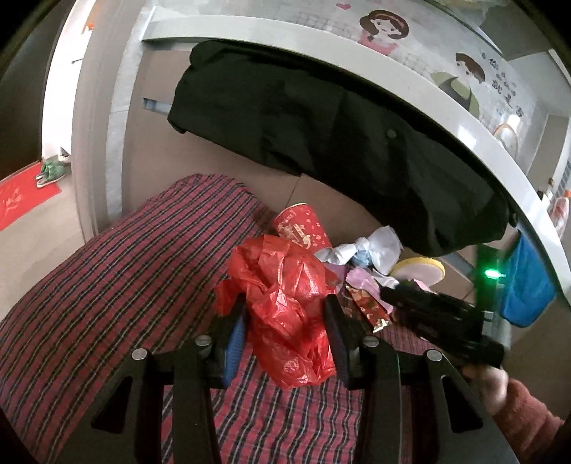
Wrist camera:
- Give the depth of the black garment at pixel (339, 143) relative to the camera. Measure in mm. Answer in JSON.
- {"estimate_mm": 302}
- Give the depth of the plaid cloth at pixel (118, 286) relative to the camera. Measure in mm. Answer in JSON.
- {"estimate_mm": 179}
- Give the depth of the point at (247, 227) relative to the camera. Measure in mm. Answer in JSON.
- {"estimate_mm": 341}
- Give the depth of the crumpled red plastic bag at pixel (286, 296) relative to the camera. Measure in mm. Answer in JSON.
- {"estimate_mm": 113}
- Give the depth of the point at (251, 222) relative to the camera. Measure in mm. Answer in JSON.
- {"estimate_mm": 352}
- Give the depth of the point at (247, 108) relative to the camera. Measure in mm. Answer in JSON.
- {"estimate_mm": 299}
